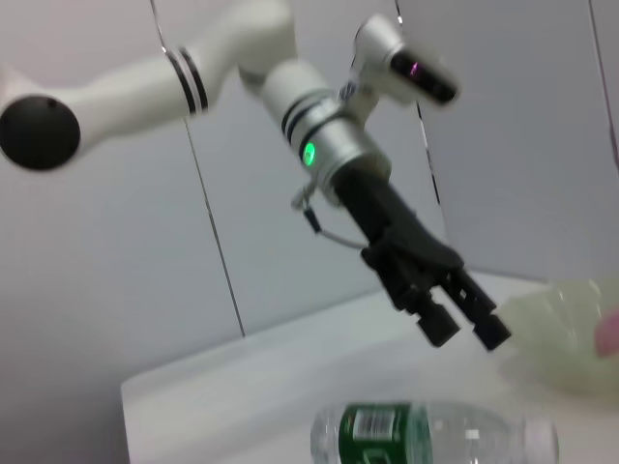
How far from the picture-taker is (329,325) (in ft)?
3.02

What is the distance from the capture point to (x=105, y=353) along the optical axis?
89.3cm

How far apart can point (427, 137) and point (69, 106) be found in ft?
2.25

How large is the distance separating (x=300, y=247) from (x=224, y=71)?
48.4cm

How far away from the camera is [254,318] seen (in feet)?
3.19

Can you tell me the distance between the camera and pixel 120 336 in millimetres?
898

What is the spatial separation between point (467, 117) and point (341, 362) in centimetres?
43.1

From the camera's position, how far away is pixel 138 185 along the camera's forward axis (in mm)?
895

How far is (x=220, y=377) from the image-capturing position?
79.9 centimetres

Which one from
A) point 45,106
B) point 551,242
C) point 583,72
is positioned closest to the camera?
point 45,106

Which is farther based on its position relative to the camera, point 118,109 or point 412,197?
point 412,197

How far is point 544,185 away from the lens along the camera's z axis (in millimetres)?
796

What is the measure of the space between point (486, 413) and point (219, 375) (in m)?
0.45

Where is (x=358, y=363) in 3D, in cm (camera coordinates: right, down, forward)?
(5.3, 16.3, 72.8)

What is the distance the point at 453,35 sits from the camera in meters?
0.89

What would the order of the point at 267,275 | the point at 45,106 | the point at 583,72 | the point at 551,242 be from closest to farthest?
the point at 45,106 < the point at 583,72 < the point at 551,242 < the point at 267,275

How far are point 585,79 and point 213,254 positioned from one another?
58.2 cm

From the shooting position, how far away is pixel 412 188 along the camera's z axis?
104.4 cm

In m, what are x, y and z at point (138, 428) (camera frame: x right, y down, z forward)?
(-0.208, 0.230, 0.693)

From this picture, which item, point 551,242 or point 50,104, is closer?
point 50,104

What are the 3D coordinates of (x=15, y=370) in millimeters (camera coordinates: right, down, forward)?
(-432, 198, 852)

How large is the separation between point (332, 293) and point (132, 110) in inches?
23.08
